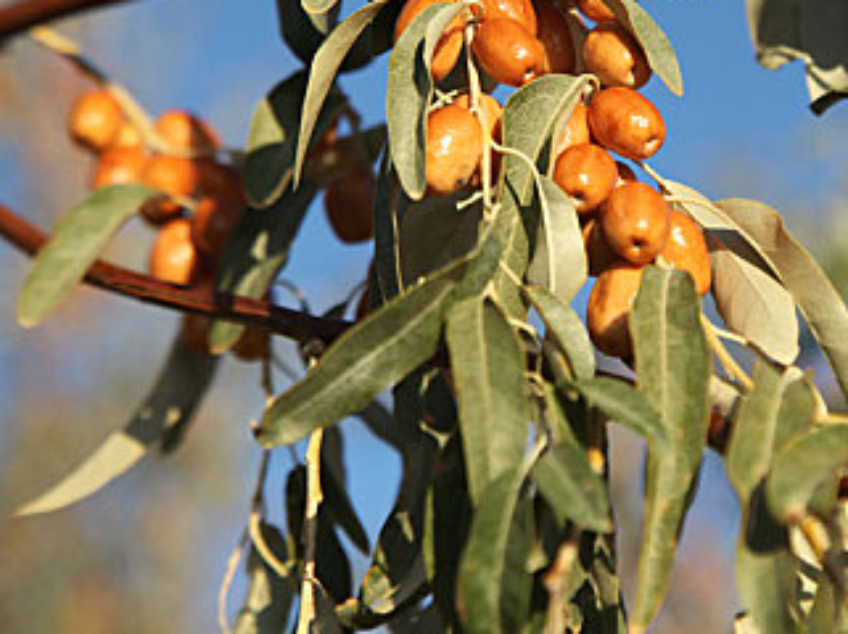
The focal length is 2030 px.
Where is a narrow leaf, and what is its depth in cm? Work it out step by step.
Location: (363, 360)
Edge pixels: (262, 445), (466, 262)
Span in pixels = √((466 - 262)² + (445 - 262)²) = 274 px
Real span ≈ 3.6 cm
Depth = focal length · real span / span in pixels = 2030 · 3.6 / 274 = 26.7 cm
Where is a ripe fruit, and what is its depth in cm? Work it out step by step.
Location: (450, 149)
Edge pixels: (445, 194), (455, 104)
Span in pixels = √((455 - 445)² + (194 - 104)²) = 91 px
Real span ≈ 1.3 cm
Depth = focal length · real span / span in pixels = 2030 · 1.3 / 91 = 29.0 cm
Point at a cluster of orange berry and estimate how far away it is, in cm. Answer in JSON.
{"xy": [593, 133], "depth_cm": 30.0}
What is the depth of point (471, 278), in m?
0.264
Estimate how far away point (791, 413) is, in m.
0.268
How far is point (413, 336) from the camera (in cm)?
26.6
